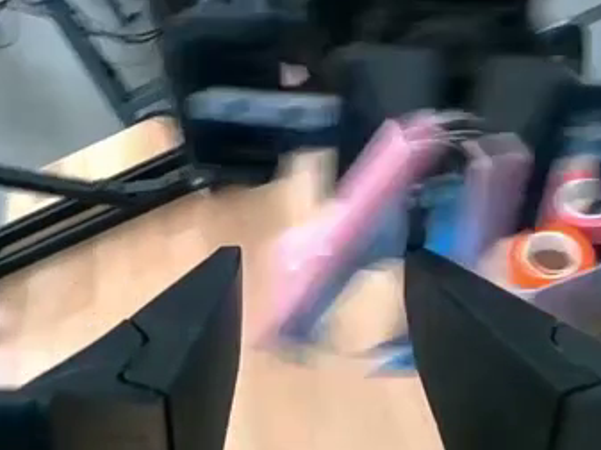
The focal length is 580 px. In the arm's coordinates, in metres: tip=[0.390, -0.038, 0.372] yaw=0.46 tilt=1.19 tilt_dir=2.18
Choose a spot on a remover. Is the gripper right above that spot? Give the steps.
Remover: pixel (350, 220)
Where the gripper would land: (330, 273)
Error right in the picture ≈ 0.008 m
Error up in the picture ≈ 0.004 m
Picture right, in the arm's axes = (cos(yaw), sin(yaw)) = (cos(0.46), sin(0.46)) = (0.896, 0.444)
Picture up, in the arm's axes = (-sin(yaw), cos(yaw)) = (-0.444, 0.896)
Move = error right · picture right + error up · picture up = 0.008 · (0.896, 0.444) + 0.004 · (-0.444, 0.896) = (0.005, 0.007) m
Goal = tip + move = (0.390, -0.038) + (0.005, 0.007) = (0.395, -0.031) m
Distance to move = √(0.005² + 0.007²) = 0.009 m
Lined up (within 0.02 m)? 0.009 < 0.02, so yes
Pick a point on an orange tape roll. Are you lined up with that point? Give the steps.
Orange tape roll: pixel (546, 252)
Where the gripper would land: (330, 273)
Error right in the picture ≈ 0.105 m
Error up in the picture ≈ 0.238 m
Picture right, in the arm's axes = (cos(yaw), sin(yaw)) = (cos(0.46), sin(0.46)) = (0.896, 0.444)
Picture up, in the arm's axes = (-sin(yaw), cos(yaw)) = (-0.444, 0.896)
Move = error right · picture right + error up · picture up = 0.105 · (0.896, 0.444) + 0.238 · (-0.444, 0.896) = (-0.012, 0.260) m
Goal = tip + move = (0.390, -0.038) + (-0.012, 0.260) = (0.378, 0.222) m
Distance to move = √((-0.012)² + 0.260²) = 0.260 m
Lined up (within 0.02 m)? 0.260 ≥ 0.02, so no
